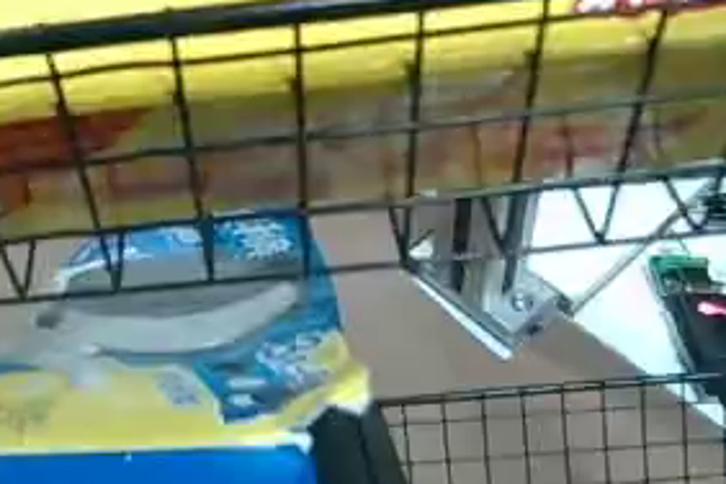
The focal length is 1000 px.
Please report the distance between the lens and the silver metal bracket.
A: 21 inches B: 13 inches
A
